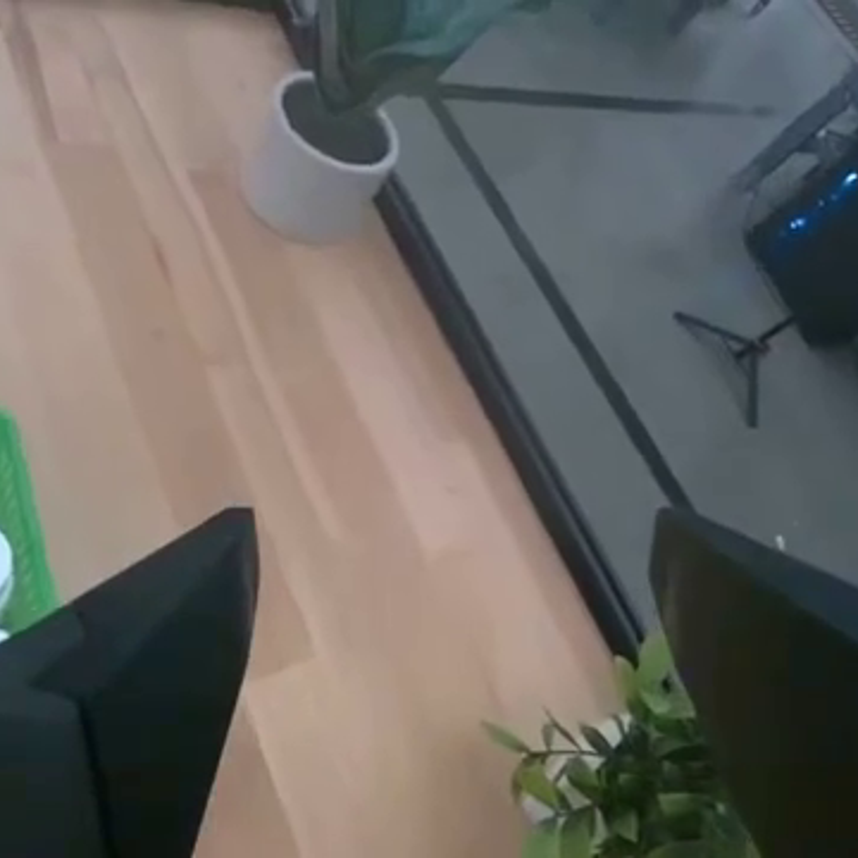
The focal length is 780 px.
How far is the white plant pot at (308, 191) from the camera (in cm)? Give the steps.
Real span ≈ 8.6 cm
Edge pixels: (263, 137), (376, 195)
Apparent span = √((376 - 263)² + (195 - 137)²) = 127 px
Distance = focal length · real span / apparent span = 780 · 8.6 / 127 = 52.8 cm
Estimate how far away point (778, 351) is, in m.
2.681
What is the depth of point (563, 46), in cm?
303.3
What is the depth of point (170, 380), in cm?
46.1
